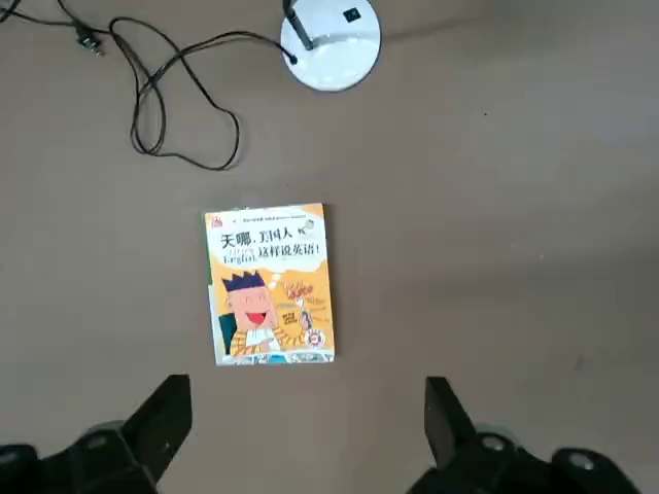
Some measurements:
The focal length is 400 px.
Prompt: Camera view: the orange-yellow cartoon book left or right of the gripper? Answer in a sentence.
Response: The orange-yellow cartoon book is positioned to the gripper's left.

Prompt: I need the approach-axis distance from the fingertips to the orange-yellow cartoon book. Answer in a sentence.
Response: Moving straight along its axis, the tool tip reaches the level of the orange-yellow cartoon book after 434 millimetres.

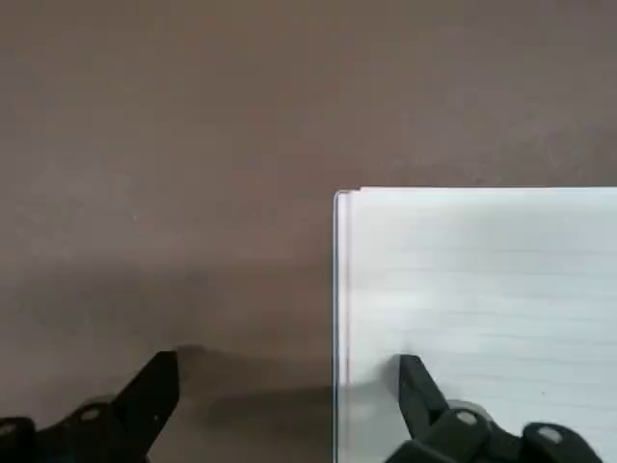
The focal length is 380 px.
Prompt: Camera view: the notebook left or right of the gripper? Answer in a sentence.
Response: The notebook is positioned to the gripper's right.

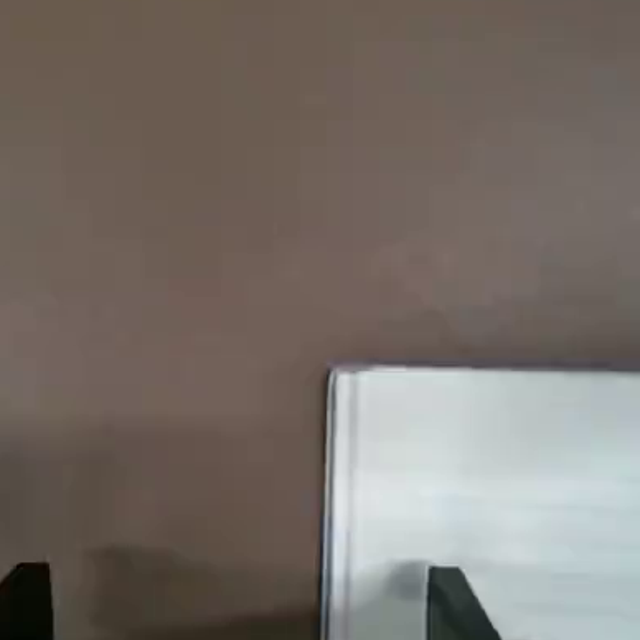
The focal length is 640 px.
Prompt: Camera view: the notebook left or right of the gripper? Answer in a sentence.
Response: The notebook is positioned to the gripper's right.

